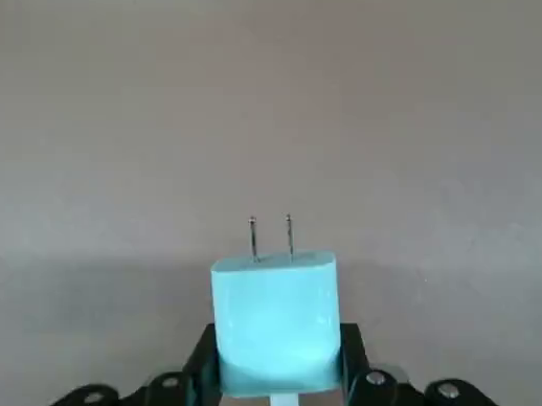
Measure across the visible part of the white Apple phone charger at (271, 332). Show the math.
Physical size ≈ 4.0 cm
Edge pixels: (215, 337), (339, 326)
Apparent size = √((339 - 215)² + (337 - 326)²) = 124 px
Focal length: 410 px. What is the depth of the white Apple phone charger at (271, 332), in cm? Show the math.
Depth = focal length · physical size / apparent size = 410 · 4.0 / 124 = 13.2 cm
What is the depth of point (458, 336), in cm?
18.9
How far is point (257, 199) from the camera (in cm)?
20.5
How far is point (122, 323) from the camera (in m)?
0.195
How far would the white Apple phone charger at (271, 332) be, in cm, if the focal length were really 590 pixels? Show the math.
Depth = focal length · physical size / apparent size = 590 · 4.0 / 124 = 19.0 cm
